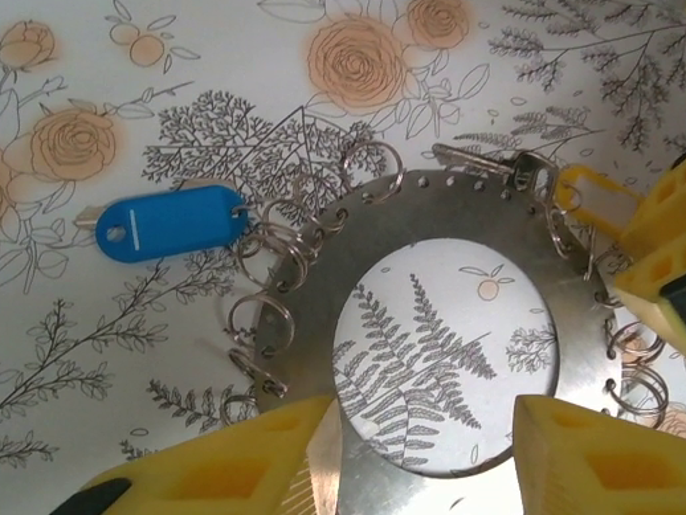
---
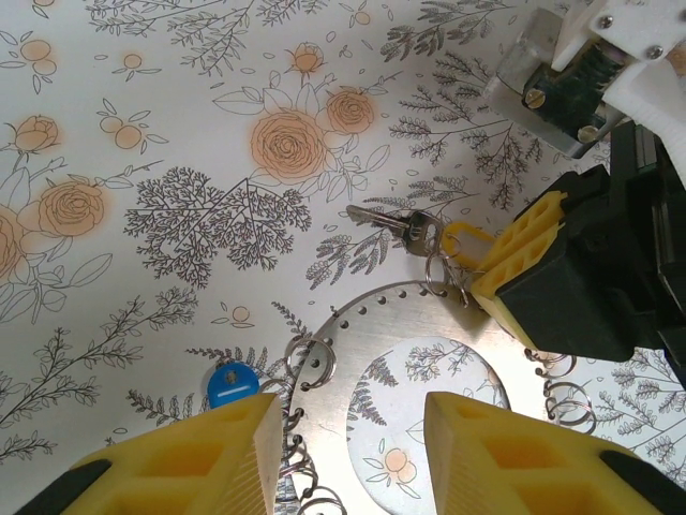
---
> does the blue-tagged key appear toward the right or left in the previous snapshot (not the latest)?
left
